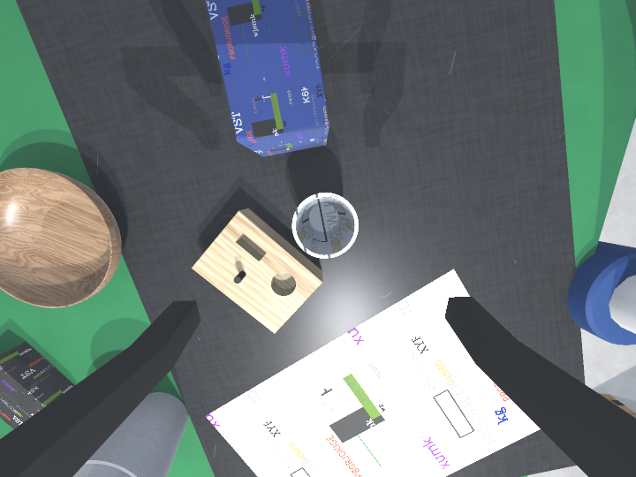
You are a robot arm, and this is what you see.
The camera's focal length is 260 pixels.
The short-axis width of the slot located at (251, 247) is 10 millimetres.
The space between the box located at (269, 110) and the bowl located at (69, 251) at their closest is 130 millimetres.
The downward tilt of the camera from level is 79 deg.
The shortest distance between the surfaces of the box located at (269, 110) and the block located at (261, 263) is 47 millimetres.
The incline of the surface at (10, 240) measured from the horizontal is 42 deg.
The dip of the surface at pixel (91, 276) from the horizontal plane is 30 deg.
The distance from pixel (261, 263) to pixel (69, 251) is 185 millimetres.
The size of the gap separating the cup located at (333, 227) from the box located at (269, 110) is 38 millimetres.
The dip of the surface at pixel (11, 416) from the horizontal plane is 0 deg.
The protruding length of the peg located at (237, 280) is 14 millimetres.
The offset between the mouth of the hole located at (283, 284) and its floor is 16 millimetres.
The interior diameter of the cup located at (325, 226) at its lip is 40 millimetres.
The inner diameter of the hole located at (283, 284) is 21 millimetres.
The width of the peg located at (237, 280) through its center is 6 millimetres.
